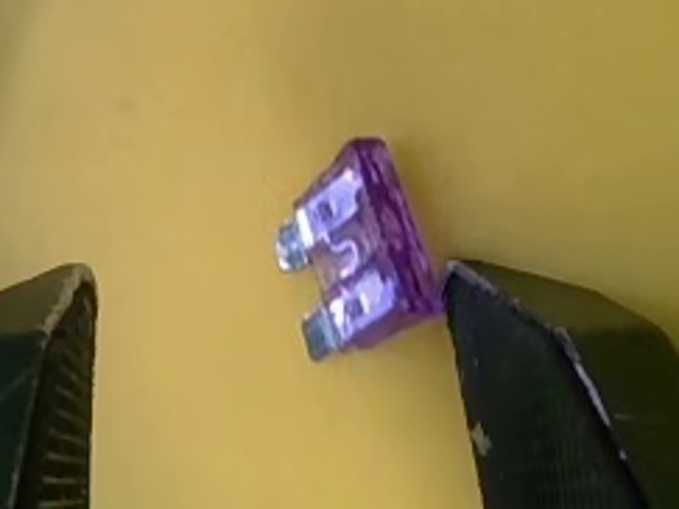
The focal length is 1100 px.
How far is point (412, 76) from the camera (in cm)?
11.1
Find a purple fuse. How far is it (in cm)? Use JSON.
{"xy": [367, 241], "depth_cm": 10.6}
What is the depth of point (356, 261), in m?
0.11
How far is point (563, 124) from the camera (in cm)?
9.7
